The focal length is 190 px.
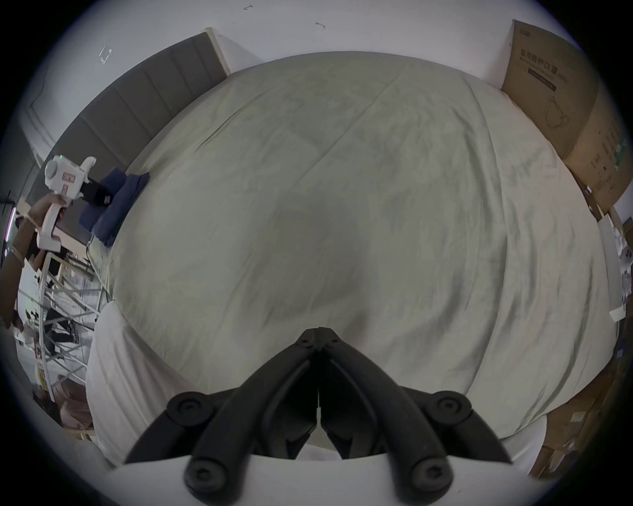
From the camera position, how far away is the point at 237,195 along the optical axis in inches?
8.01

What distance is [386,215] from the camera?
0.529ft

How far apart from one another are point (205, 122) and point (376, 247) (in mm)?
487

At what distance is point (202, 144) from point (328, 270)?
0.348m

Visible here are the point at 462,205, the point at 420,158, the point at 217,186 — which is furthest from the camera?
the point at 217,186

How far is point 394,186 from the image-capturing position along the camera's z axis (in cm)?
17.2

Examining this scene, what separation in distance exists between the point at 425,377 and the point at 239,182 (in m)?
0.277

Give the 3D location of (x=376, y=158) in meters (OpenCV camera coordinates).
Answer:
(0.069, -0.108, 0.190)

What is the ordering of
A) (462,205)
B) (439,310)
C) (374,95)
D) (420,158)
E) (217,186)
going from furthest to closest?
(374,95) → (217,186) → (420,158) → (462,205) → (439,310)

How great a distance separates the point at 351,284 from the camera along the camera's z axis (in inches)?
5.73

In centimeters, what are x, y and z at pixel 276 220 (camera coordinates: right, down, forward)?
(-4.0, -3.3, 18.1)

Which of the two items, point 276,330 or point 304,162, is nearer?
point 276,330

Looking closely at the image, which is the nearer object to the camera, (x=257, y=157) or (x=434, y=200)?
(x=434, y=200)

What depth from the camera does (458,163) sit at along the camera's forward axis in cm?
17.2

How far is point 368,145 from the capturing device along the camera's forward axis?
20.0 centimetres

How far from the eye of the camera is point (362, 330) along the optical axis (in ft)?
0.428

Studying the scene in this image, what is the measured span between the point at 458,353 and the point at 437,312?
0.132ft

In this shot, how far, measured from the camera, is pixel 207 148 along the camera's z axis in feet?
0.879

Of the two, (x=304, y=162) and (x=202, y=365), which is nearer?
(x=202, y=365)

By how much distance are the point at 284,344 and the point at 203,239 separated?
14.6cm

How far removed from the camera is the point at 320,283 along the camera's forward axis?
15.0cm

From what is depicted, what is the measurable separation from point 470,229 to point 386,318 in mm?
120

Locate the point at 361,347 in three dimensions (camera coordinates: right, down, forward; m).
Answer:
(0.033, 0.070, 0.127)
